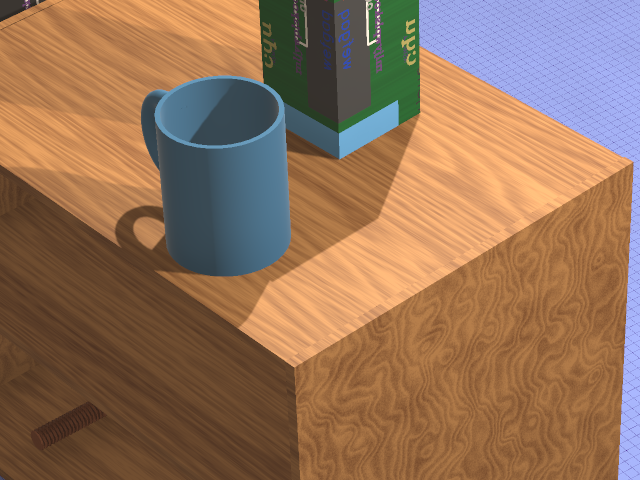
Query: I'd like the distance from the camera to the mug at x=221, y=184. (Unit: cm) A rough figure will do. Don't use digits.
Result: one hundred forty-two centimetres
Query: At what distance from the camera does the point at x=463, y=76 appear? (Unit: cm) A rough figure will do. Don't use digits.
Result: one hundred sixty-two centimetres
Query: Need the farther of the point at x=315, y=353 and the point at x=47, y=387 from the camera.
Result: the point at x=47, y=387
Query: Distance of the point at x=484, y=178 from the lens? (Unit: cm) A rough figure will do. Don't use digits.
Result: one hundred fifty-three centimetres
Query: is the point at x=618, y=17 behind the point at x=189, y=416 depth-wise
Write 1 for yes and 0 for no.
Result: 1
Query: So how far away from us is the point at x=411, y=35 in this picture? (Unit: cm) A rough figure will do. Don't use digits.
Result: one hundred fifty-five centimetres
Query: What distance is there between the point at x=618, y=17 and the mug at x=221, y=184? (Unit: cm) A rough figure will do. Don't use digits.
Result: eighty-eight centimetres
